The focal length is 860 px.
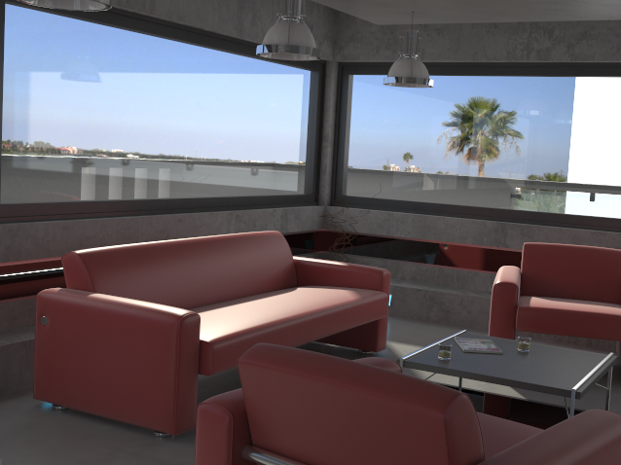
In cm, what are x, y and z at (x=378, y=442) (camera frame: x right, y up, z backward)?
(20, -62, -255)

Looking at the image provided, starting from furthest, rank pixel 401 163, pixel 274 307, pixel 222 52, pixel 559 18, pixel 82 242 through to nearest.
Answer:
1. pixel 401 163
2. pixel 222 52
3. pixel 559 18
4. pixel 82 242
5. pixel 274 307

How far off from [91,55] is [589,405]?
413 cm

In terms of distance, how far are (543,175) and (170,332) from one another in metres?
4.75

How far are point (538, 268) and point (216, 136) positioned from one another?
2928mm

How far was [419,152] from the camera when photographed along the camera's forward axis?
28.3 feet

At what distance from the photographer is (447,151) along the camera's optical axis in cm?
848

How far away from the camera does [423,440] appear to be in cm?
243

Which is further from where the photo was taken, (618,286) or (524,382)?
(618,286)

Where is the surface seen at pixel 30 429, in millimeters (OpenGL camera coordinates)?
(-1459, -1028, -4536)

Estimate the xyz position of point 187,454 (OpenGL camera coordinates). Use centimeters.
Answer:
(-61, -110, -428)

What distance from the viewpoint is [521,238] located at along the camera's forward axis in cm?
797

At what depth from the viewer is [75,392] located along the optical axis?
15.5 ft

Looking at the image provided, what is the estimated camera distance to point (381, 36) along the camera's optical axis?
856cm

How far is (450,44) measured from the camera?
821 cm

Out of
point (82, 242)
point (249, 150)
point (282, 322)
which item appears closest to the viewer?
point (282, 322)

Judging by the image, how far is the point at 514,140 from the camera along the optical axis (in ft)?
26.7

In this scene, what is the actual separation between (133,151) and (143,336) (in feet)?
7.98

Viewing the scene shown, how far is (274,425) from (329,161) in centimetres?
630

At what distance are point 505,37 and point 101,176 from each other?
13.0 feet

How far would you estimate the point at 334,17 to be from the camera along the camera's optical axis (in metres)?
8.77

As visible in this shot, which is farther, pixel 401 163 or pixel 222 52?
pixel 401 163

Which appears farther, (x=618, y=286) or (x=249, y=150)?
(x=249, y=150)
